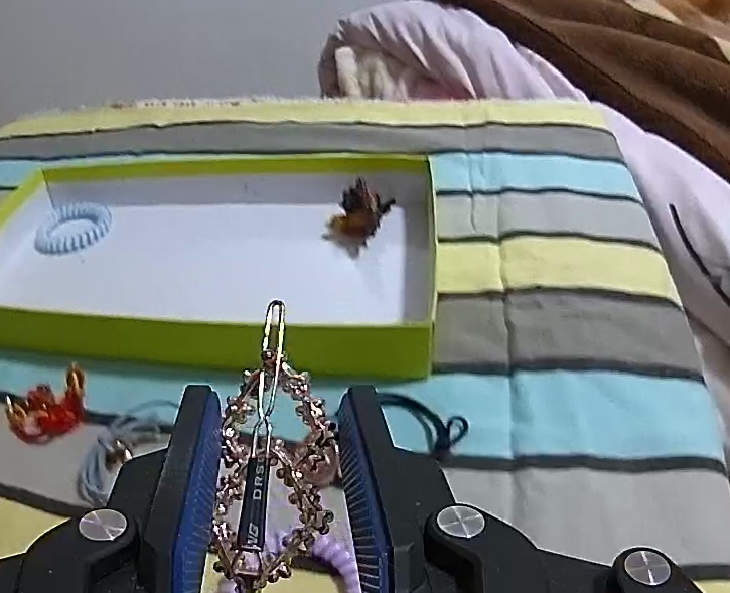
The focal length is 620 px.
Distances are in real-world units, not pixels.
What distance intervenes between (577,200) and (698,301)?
5.72 inches

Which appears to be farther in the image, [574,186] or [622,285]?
[574,186]

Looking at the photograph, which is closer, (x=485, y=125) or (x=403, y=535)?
(x=403, y=535)

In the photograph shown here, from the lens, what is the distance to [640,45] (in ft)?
2.038

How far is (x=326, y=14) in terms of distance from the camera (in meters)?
1.399

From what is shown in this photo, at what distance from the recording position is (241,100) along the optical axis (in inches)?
21.22

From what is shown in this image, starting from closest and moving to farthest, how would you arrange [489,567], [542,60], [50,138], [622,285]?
[489,567] < [622,285] < [50,138] < [542,60]

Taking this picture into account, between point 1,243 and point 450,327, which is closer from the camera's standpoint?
point 450,327

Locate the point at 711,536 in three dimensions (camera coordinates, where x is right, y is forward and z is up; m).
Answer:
(0.141, 0.206, -0.096)

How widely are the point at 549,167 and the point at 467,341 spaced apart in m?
0.179

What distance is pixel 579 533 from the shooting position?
21.6 centimetres

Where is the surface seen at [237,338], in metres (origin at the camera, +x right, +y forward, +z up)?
(-0.057, 0.272, -0.019)

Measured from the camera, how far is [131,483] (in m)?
0.087

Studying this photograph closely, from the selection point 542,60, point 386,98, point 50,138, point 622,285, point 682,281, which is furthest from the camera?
point 386,98

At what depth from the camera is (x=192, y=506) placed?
8.6cm

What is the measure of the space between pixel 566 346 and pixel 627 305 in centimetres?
5.0

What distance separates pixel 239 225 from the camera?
1.253ft

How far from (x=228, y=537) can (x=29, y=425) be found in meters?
0.199

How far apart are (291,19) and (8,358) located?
4.225ft

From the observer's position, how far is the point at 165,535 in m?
0.076

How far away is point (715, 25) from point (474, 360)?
29.77 inches

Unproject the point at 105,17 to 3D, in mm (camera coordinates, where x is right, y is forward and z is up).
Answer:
(-570, 1198, 626)

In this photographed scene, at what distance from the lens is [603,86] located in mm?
618
